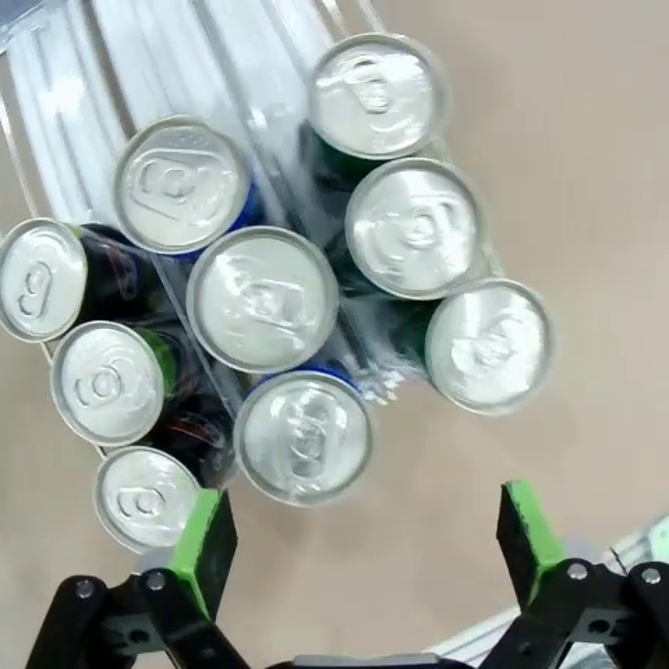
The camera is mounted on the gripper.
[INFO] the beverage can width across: 5cm
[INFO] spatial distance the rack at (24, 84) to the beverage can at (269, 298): 29cm
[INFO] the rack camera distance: 27cm
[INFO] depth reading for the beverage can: 17cm
